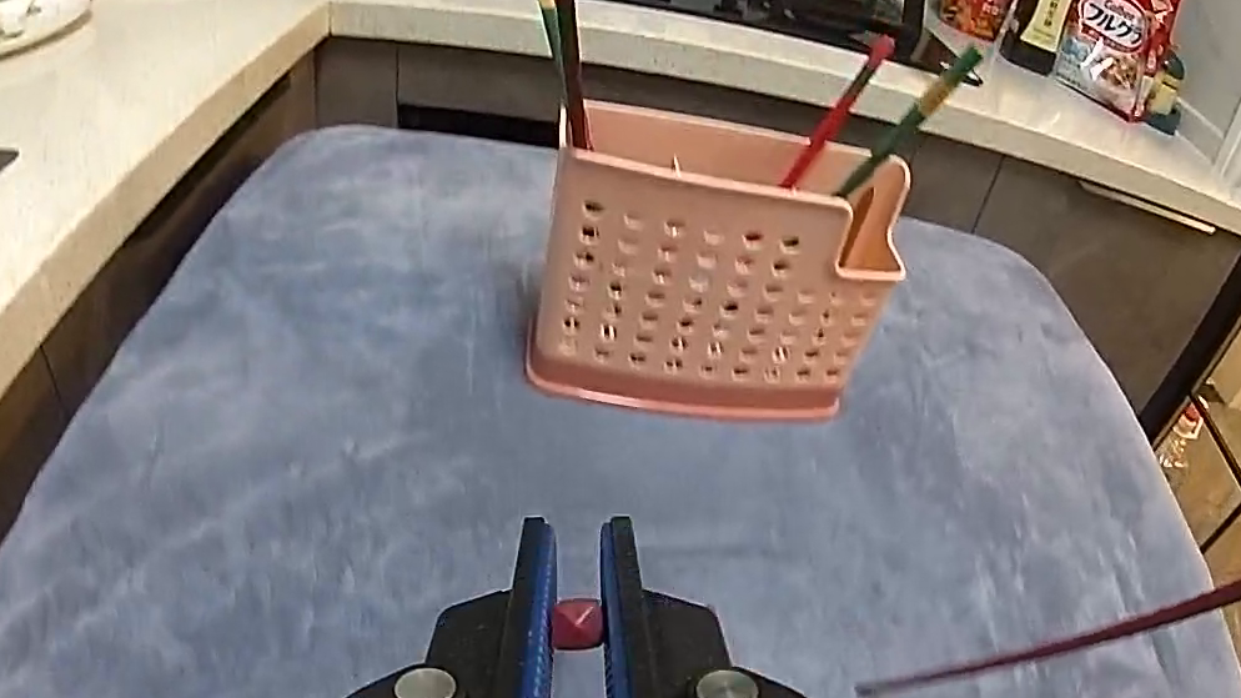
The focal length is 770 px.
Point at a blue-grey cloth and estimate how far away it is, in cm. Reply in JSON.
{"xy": [313, 455], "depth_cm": 36.1}
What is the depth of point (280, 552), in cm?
31.6
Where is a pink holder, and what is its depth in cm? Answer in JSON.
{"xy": [696, 286], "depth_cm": 37.1}
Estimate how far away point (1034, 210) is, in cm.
84.6
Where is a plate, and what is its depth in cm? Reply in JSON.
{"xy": [9, 26], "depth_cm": 60.6}
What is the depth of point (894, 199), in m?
0.392
